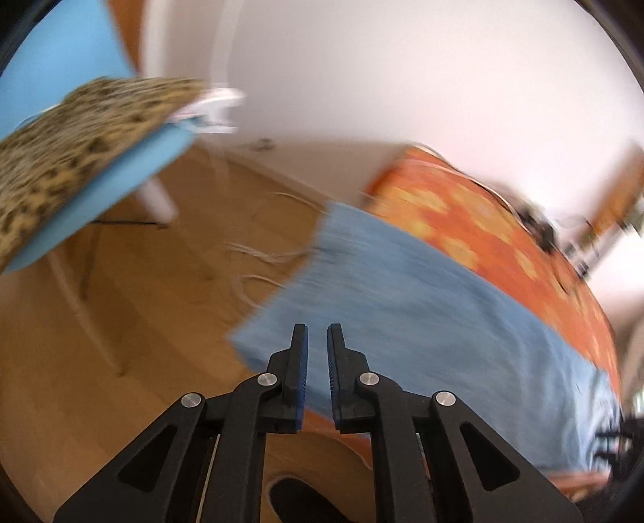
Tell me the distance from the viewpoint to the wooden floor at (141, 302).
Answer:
around 49.9 centimetres
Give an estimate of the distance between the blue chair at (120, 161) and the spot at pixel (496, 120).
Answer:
around 74.7 centimetres
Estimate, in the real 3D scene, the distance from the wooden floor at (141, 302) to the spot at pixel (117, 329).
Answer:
around 9.7 centimetres
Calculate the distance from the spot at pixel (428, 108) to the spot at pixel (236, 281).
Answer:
around 65.7 centimetres
